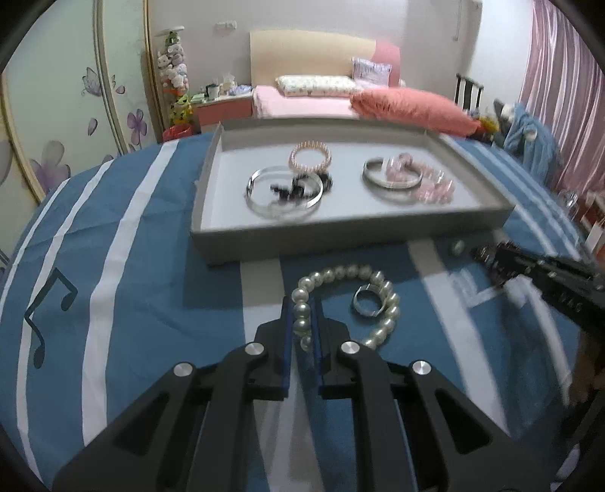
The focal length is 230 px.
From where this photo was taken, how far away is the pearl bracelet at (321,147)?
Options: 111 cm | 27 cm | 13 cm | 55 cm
27 cm
